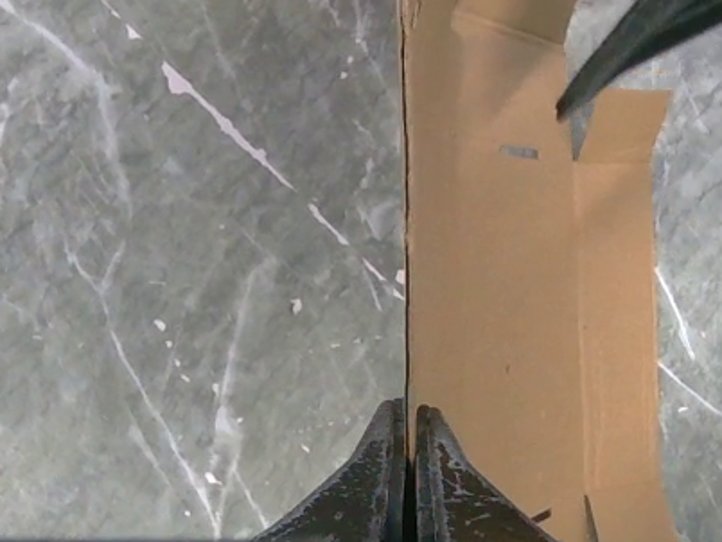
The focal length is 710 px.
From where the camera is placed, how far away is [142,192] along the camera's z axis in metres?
0.39

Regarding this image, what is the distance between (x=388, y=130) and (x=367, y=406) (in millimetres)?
157

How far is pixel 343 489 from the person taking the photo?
100 millimetres

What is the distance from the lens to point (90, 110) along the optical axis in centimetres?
39.7

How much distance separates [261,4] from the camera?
422 mm

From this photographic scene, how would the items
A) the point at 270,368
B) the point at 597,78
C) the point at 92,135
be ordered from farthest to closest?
the point at 92,135 > the point at 270,368 > the point at 597,78

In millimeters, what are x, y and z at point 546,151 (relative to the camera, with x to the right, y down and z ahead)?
(97, -61, 364)

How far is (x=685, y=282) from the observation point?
39.8cm

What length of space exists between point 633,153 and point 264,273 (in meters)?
0.21

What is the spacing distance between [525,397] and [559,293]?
0.06 meters

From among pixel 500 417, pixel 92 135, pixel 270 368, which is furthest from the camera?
pixel 92 135

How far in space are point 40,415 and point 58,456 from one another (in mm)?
22

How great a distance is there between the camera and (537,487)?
34.2 cm

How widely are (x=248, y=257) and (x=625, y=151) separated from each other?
214mm

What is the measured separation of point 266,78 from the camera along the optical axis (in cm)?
41.0

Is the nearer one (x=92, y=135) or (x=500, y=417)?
(x=500, y=417)

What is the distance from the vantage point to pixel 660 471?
0.36 m

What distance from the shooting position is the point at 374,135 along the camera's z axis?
40.6 cm

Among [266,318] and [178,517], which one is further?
[266,318]

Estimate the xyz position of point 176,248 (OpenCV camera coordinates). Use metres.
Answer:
(-0.096, -0.011, 0.381)

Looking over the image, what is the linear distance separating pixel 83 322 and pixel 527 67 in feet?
0.85

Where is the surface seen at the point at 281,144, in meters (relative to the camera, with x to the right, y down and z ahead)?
(-0.043, -0.069, 0.401)

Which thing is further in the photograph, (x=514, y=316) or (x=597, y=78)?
(x=514, y=316)
